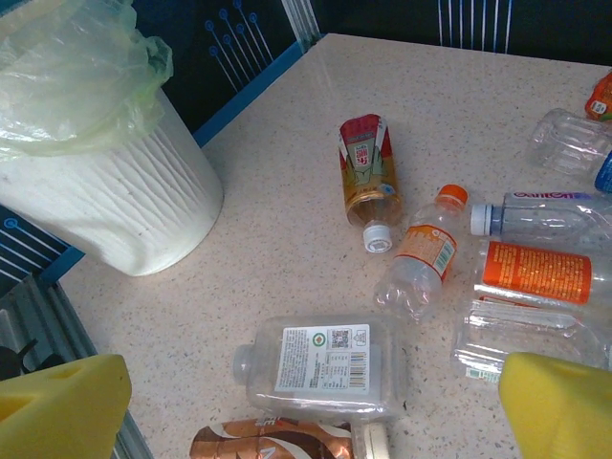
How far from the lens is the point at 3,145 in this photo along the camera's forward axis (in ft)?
1.09

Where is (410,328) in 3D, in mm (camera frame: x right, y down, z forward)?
(103, 94, 371)

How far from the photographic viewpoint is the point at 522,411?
85 millimetres

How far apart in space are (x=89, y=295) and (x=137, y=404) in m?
0.22

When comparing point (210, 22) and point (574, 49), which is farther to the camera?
point (210, 22)

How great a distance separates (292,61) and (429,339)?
0.65 metres

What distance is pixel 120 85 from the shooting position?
0.36m

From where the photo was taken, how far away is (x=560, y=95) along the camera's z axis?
0.47m

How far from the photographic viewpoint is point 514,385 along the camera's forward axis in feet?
0.29

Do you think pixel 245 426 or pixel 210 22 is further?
pixel 210 22

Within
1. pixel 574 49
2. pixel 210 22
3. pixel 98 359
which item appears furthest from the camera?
pixel 210 22

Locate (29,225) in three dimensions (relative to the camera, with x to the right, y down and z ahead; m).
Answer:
(-0.469, -0.014, 0.624)

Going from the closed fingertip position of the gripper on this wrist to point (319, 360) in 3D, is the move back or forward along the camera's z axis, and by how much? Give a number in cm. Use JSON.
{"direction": "forward", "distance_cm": 23.8}

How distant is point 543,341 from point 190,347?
1.194ft

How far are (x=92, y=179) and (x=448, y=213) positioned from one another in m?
0.37

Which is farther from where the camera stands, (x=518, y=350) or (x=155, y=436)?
(x=155, y=436)

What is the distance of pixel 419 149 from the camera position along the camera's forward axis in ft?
1.65

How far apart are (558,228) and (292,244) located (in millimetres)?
290

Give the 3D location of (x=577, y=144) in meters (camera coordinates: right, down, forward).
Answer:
(0.265, -0.087, 0.364)

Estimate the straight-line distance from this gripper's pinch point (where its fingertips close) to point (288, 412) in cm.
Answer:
26.0

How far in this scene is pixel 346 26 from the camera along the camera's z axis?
752 mm

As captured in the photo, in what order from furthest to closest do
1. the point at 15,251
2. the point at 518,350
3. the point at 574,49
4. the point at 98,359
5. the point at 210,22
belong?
the point at 210,22 > the point at 15,251 > the point at 574,49 > the point at 518,350 > the point at 98,359

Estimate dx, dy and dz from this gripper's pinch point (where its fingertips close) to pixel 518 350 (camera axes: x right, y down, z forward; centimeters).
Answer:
(16.1, 5.5, 19.2)

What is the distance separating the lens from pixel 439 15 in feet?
1.96

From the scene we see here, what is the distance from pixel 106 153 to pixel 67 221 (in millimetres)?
107

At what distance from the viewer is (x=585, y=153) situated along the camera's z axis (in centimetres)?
36.0

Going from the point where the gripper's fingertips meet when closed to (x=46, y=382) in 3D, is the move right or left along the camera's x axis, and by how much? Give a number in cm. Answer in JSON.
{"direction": "left", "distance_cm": 5.4}
